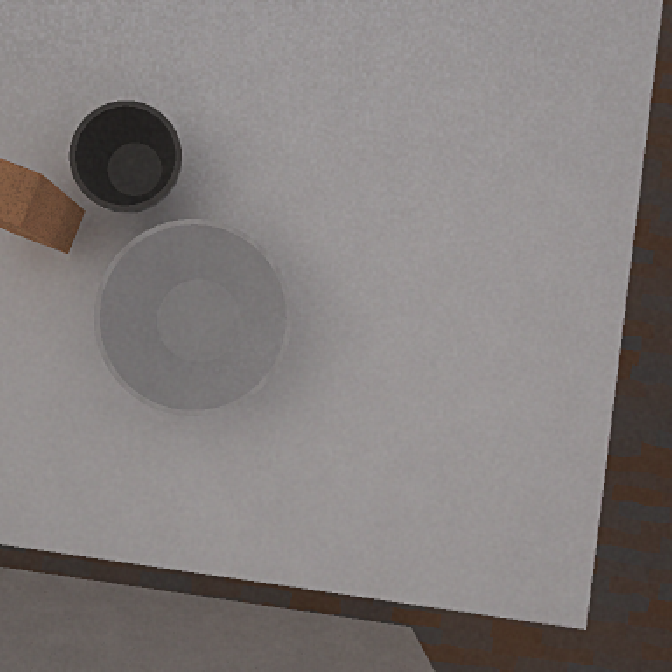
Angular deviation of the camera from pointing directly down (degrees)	6
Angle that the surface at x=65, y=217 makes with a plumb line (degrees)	0
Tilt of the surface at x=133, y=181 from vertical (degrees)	90
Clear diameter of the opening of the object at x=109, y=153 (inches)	3
